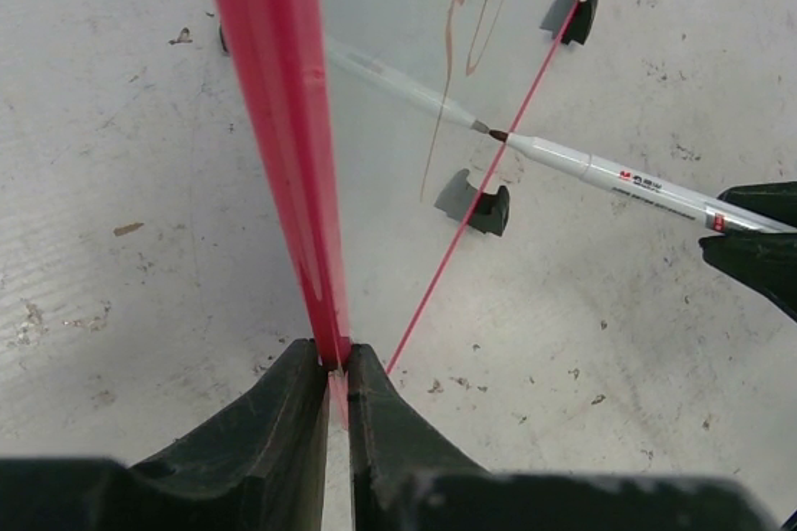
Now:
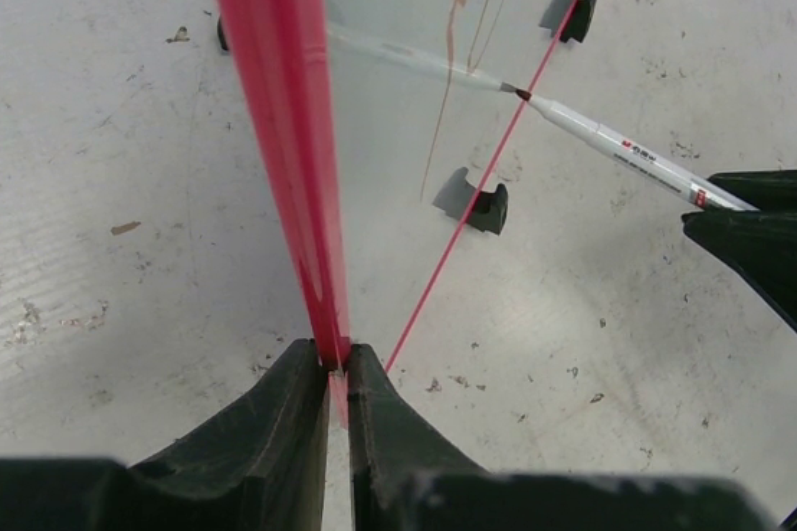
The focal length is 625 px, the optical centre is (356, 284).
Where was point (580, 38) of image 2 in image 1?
[581, 40]
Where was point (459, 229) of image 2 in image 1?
[460, 231]
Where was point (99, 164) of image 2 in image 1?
[102, 165]
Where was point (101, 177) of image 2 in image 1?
[104, 178]
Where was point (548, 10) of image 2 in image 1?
[549, 13]
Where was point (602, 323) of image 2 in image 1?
[603, 324]
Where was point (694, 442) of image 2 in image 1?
[695, 443]
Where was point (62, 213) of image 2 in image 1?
[65, 214]
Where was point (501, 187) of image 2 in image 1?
[502, 189]
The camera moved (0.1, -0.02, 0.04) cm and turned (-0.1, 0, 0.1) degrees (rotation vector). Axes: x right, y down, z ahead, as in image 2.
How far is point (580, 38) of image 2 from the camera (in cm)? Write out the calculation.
Match in image 1: (581, 40)
Lens distortion: small
With the camera's turn undone = (581, 40) rotated by (0.1, 0, -0.1) degrees = (581, 38)
Shift in x = 581 - 580 = 1 px, too small to triangulate
Depth by eye ≈ 37.2 cm
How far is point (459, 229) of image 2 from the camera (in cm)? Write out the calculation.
Match in image 1: (460, 231)
Lens distortion: small
With the camera's turn undone = (460, 231) rotated by (0.1, 0, -0.1) degrees = (460, 230)
Shift in x = 460 - 459 = 1 px, too small to triangulate
Depth by eye ≈ 33.6 cm
